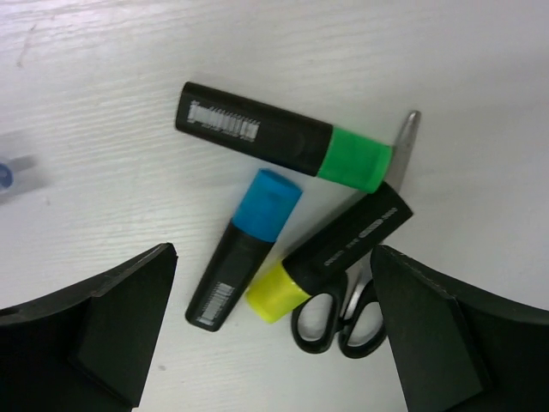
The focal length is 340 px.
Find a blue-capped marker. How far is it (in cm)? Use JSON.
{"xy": [271, 197], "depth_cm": 17.4}
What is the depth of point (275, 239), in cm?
18.3
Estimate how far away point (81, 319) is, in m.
0.079
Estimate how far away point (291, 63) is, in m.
0.160
